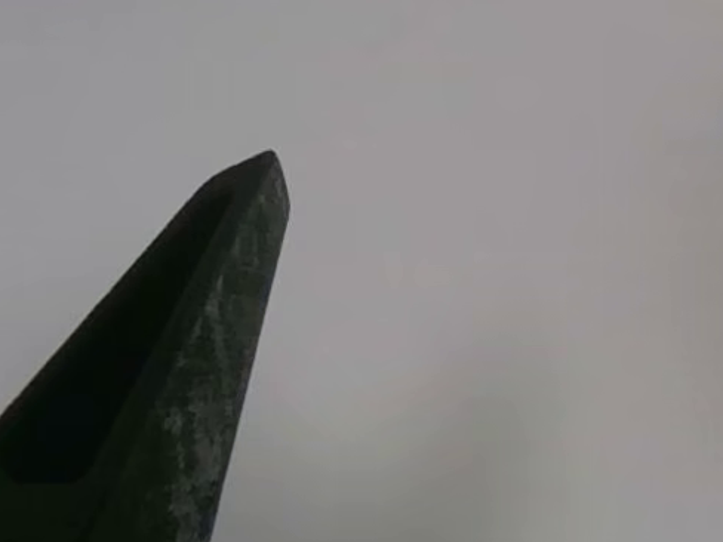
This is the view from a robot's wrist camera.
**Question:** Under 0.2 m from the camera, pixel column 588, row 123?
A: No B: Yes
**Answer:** A

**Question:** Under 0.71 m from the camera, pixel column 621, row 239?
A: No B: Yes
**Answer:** B

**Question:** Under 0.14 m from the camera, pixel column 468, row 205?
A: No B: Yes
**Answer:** A

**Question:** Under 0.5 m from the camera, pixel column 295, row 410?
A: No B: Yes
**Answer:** B

